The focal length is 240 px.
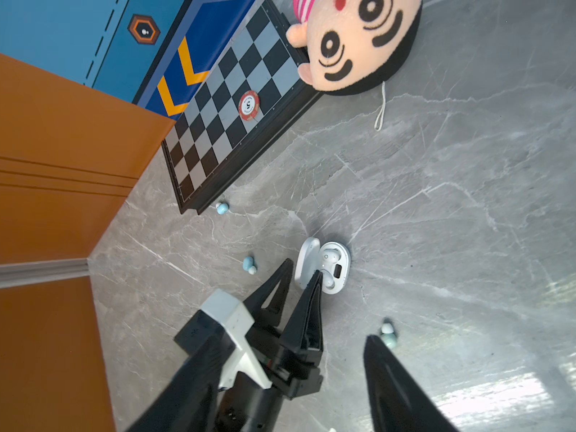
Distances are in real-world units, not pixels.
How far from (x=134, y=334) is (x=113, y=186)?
35.1cm

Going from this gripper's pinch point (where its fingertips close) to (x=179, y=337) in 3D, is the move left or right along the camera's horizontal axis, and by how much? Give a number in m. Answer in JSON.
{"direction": "left", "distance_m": 0.075}

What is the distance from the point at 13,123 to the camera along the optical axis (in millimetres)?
421

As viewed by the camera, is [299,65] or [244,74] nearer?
[299,65]

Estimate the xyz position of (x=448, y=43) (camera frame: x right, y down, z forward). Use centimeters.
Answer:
(16.9, -17.0, 24.6)

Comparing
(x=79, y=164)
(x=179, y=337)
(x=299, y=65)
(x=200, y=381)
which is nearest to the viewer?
(x=200, y=381)

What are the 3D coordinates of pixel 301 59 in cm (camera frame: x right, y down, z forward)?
(1.8, -18.9, 30.6)

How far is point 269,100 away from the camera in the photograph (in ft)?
1.098

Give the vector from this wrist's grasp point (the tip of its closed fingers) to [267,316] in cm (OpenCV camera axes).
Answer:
(-2.3, 5.6, 17.6)

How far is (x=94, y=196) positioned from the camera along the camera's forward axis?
633 millimetres

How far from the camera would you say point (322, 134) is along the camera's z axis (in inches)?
12.88

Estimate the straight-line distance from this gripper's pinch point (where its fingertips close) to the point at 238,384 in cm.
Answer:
16.7

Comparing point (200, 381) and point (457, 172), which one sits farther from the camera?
point (457, 172)

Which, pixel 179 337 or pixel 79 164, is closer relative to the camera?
pixel 179 337

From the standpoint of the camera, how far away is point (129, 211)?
638mm

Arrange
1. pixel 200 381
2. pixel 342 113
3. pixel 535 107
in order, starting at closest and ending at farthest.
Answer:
pixel 200 381 < pixel 535 107 < pixel 342 113

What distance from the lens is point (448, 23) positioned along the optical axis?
0.247 meters

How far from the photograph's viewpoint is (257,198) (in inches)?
15.36

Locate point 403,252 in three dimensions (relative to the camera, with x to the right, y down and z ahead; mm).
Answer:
(128, 37, 267)

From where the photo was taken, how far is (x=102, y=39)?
387 millimetres

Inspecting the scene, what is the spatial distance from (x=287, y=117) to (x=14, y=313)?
884 mm

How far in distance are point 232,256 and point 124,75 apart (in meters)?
0.368

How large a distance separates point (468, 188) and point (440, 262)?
0.074 metres

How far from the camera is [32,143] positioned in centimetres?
46.3

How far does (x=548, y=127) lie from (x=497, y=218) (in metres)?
0.082

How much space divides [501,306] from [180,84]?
0.603 meters

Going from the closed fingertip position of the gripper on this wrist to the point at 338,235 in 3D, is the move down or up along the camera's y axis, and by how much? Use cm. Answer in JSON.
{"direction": "up", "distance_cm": 2.4}
